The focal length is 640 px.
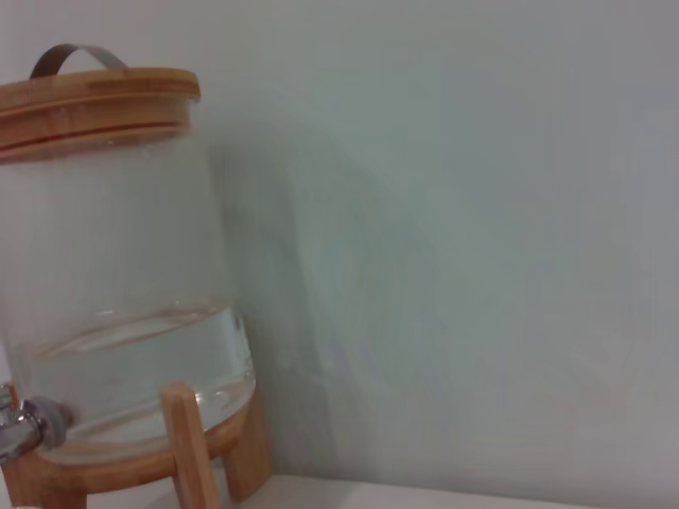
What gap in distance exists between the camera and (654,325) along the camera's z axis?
39.7cm

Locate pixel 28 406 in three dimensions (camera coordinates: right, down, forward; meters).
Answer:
(-0.183, 0.086, 0.373)

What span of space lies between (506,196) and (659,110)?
0.10 m

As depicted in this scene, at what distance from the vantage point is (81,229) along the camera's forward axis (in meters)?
0.37

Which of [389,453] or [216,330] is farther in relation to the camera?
[389,453]

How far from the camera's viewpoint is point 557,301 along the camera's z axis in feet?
1.38

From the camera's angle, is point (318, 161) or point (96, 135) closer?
point (96, 135)

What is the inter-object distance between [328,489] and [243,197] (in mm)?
243

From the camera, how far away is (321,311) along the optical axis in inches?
20.01

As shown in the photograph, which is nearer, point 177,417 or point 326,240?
point 177,417

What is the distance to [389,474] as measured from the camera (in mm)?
513

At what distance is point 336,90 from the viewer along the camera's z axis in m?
0.46

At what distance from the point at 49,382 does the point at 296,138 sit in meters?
0.24

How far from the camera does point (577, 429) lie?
0.43m

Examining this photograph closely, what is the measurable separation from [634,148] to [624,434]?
0.602ft

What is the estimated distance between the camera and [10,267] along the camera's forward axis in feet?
1.22

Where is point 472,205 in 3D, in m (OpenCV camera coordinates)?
(0.085, -0.035, 0.432)

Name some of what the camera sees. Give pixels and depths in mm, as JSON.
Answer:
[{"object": "wooden lid", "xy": [97, 107], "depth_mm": 355}, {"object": "jar", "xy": [118, 286], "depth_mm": 375}]
